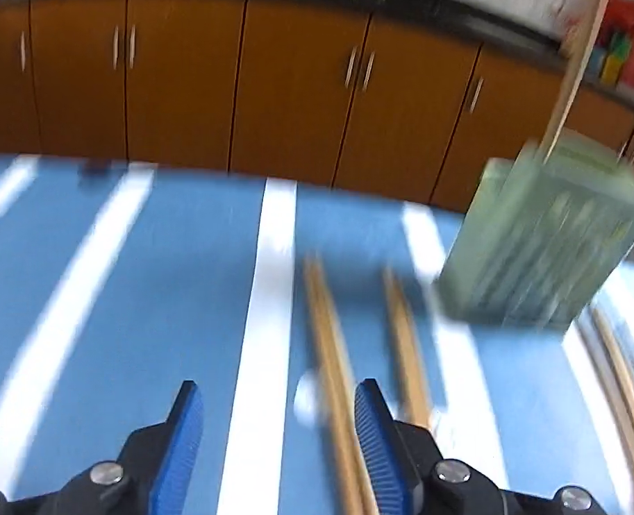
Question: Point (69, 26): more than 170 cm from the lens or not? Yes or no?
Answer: No

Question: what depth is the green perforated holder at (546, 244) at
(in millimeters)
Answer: The green perforated holder at (546, 244) sits about 247 mm away.

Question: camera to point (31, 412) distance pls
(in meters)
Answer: Roughly 0.178 m.

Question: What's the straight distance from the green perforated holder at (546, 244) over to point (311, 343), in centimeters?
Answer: I'd say 16.5 cm.

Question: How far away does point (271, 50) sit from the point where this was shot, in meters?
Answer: I'd estimate 1.196 m.

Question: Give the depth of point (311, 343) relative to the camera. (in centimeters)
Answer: I'd estimate 26.0 cm.

